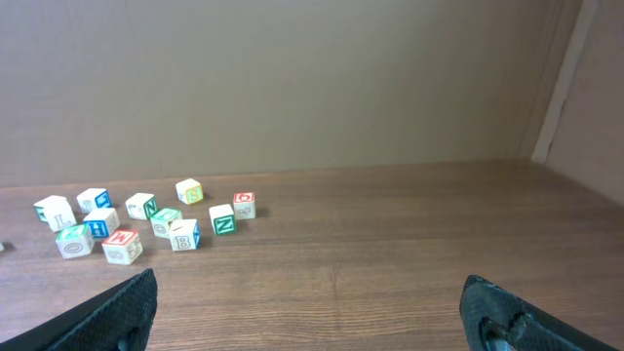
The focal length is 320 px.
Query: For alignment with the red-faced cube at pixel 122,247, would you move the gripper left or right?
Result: left
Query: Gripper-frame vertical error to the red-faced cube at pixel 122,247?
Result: down 0.167 m
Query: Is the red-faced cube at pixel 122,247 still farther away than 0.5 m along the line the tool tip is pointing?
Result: no
